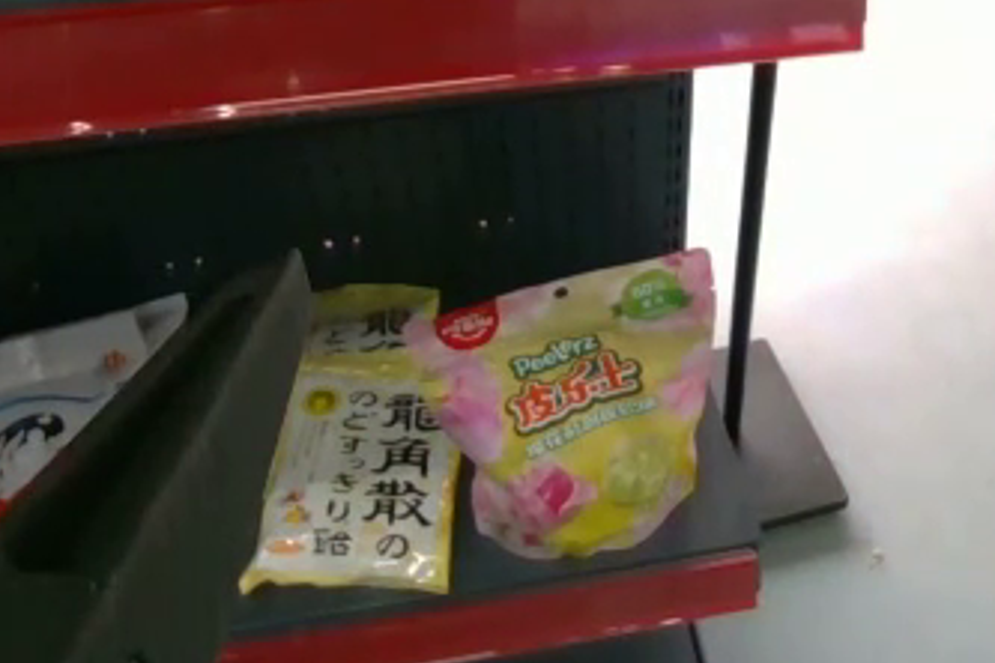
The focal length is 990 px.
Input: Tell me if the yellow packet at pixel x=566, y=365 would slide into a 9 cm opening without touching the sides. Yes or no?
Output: No.
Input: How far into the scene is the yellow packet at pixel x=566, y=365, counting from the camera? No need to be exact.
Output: I'd say 56 cm.
